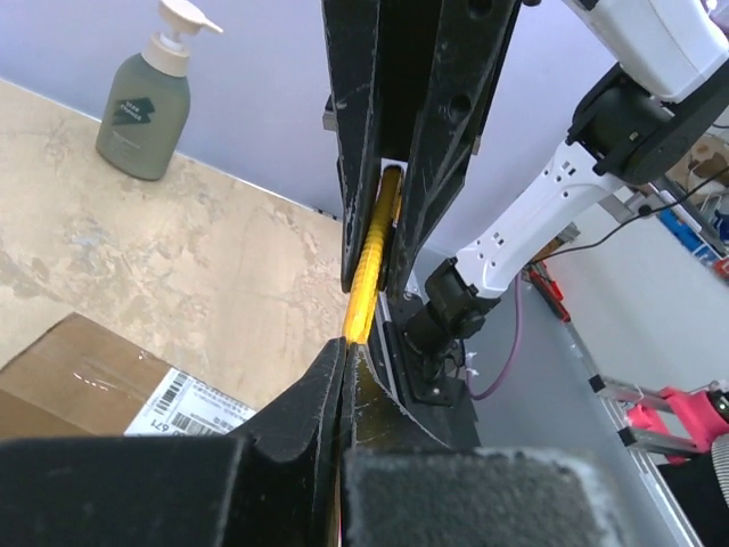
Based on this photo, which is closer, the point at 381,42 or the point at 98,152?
the point at 381,42

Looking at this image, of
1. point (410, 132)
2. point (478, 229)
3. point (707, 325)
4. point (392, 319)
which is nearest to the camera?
point (410, 132)

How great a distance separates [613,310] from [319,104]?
234.8cm

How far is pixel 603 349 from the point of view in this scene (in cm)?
245.7

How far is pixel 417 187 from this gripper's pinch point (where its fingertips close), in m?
0.069

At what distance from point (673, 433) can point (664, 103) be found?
912mm

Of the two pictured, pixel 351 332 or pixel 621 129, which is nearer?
pixel 351 332

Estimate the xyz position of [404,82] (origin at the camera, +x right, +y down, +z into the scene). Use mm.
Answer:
(14, -80, 181)

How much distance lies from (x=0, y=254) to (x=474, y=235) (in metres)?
0.757

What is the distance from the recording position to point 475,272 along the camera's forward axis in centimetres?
53.7

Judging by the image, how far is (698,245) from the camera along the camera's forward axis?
2.273m

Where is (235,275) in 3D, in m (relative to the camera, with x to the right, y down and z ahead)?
(-0.167, -0.002, 0.541)

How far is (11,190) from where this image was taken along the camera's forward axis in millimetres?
438

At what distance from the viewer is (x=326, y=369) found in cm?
11.3

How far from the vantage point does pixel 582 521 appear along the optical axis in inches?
1.19

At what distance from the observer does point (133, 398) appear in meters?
0.306

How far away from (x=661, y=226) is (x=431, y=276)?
7.791ft

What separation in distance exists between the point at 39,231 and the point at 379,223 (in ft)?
1.330

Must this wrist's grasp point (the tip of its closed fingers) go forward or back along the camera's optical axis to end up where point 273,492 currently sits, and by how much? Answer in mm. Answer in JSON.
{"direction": "back", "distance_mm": 102}

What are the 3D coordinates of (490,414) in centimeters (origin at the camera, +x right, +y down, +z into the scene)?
(17.1, 19.8, 63.9)

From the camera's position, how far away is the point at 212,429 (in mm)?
323

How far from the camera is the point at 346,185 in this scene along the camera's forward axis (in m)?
0.175

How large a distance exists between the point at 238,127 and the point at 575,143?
18.90 inches

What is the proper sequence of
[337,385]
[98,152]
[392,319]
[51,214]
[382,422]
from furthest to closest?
[392,319] → [98,152] → [51,214] → [337,385] → [382,422]

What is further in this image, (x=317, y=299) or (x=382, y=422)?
(x=317, y=299)

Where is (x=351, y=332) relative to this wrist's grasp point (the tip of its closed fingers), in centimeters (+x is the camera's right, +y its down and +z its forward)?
(0.1, -0.6, 0.2)

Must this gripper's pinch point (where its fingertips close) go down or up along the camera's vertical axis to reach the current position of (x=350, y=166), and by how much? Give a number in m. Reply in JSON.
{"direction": "up", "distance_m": 0.067}
